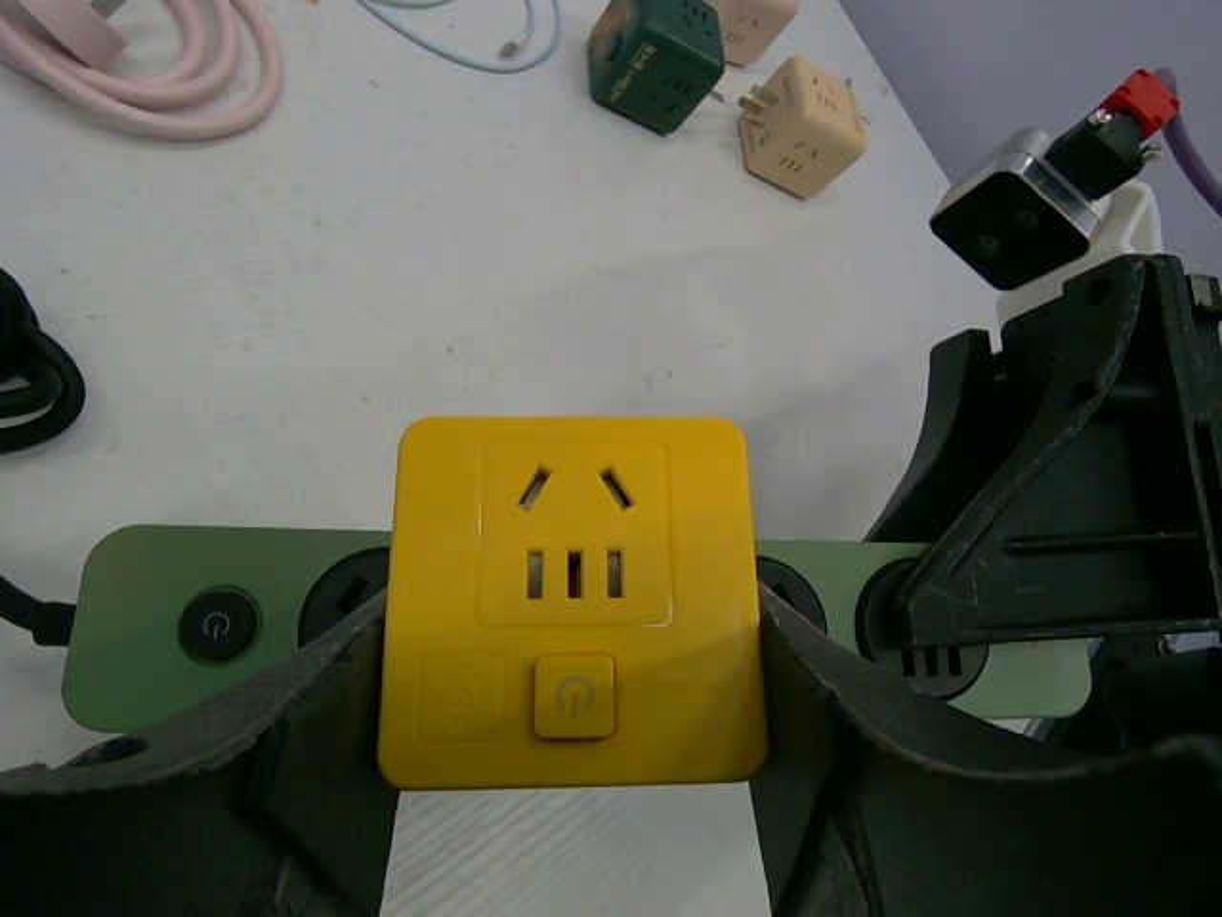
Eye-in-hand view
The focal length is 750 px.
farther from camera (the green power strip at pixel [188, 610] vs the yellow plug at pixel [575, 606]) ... The green power strip
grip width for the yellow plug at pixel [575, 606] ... 0.057 m
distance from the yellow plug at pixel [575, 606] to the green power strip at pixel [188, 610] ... 0.102 m
